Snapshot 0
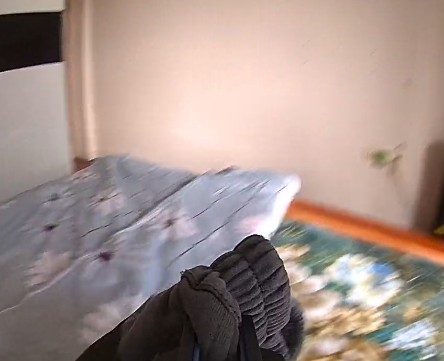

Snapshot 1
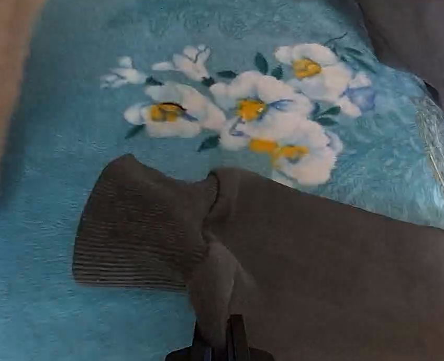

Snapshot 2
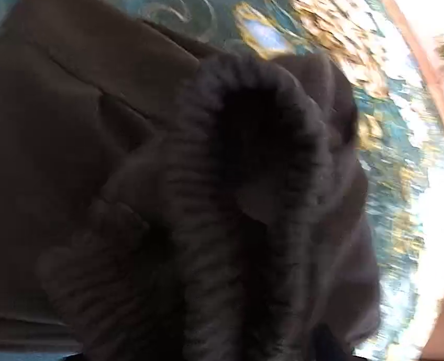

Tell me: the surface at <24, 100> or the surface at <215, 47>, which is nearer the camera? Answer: the surface at <24, 100>
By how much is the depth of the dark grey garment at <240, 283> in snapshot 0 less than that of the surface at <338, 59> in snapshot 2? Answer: 0.304 m
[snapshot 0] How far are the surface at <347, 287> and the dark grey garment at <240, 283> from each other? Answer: about 0.483 m
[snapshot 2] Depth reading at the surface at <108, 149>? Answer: about 0.166 m
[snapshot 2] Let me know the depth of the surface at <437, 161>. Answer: about 0.593 m
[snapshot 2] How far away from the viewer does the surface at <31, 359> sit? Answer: about 0.132 m
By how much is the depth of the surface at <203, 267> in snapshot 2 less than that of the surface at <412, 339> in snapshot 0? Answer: 0.312 m
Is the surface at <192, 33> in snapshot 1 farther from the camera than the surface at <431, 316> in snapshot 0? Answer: nope
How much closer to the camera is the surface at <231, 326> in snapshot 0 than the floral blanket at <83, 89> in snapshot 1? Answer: 0.142 m
